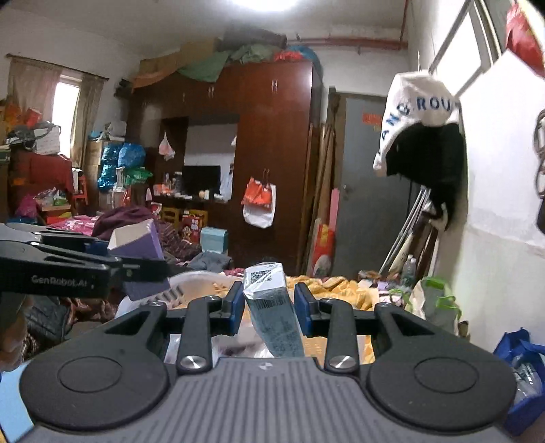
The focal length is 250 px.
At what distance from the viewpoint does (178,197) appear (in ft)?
9.774

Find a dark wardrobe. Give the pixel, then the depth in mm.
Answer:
(268, 147), 2479 mm

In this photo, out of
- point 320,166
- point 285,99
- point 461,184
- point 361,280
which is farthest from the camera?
point 320,166

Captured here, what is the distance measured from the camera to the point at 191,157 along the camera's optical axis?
332.9 cm

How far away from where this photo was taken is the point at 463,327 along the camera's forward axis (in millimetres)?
711

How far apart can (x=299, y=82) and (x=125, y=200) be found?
93.51 inches

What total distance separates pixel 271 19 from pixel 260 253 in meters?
2.929

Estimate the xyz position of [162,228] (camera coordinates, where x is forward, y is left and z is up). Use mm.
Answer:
(1554, 693, -7)

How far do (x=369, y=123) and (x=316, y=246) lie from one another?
4.700 feet

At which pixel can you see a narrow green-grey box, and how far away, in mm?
(274,308), 136 mm

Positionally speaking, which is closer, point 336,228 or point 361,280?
point 361,280

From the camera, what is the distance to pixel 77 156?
2.748 metres

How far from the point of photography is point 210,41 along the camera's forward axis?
2.531m

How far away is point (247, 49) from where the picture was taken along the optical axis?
94.11 inches

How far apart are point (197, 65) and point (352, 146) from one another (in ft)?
6.920

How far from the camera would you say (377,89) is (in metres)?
2.464

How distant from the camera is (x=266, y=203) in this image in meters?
2.484

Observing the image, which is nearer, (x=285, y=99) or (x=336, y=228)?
(x=285, y=99)

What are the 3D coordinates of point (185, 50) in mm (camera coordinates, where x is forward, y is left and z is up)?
(2670, 1129, 2367)
